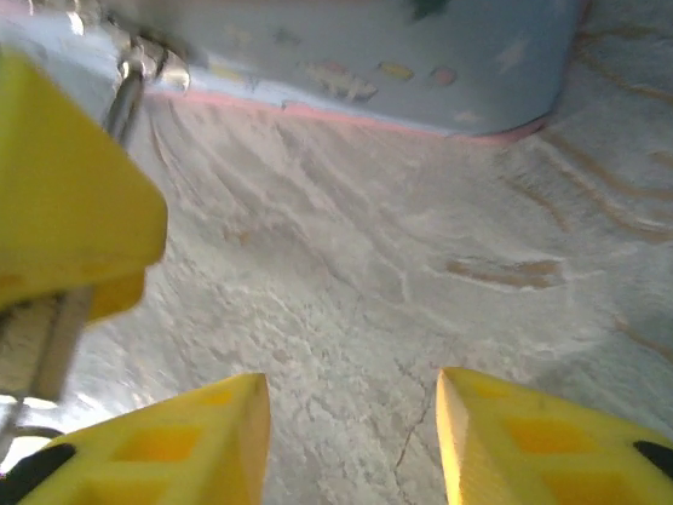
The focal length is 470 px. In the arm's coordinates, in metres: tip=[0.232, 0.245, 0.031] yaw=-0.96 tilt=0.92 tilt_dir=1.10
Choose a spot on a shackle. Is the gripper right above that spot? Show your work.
Shackle: at (125, 107)
Going straight down, the gripper lands at: (392, 390)
Gap right in the picture ≈ -0.053 m
Gap up in the picture ≈ 0.069 m
Picture right, in the arm's axes = (cos(yaw), sin(yaw)) = (cos(-0.96), sin(-0.96)) = (0.574, -0.819)
Picture up, in the arm's axes = (-sin(yaw), cos(yaw)) = (0.819, 0.574)
Move = gap right * picture right + gap up * picture up = -0.053 * (0.574, -0.819) + 0.069 * (0.819, 0.574) = (0.026, 0.083) m
New position = tip + move = (0.232, 0.245) + (0.026, 0.083) = (0.258, 0.328) m
Distance to move = sqrt(0.026^2 + 0.083^2) = 0.087 m
Lined up (within 0.02 m)? 0.087 >= 0.02, so no
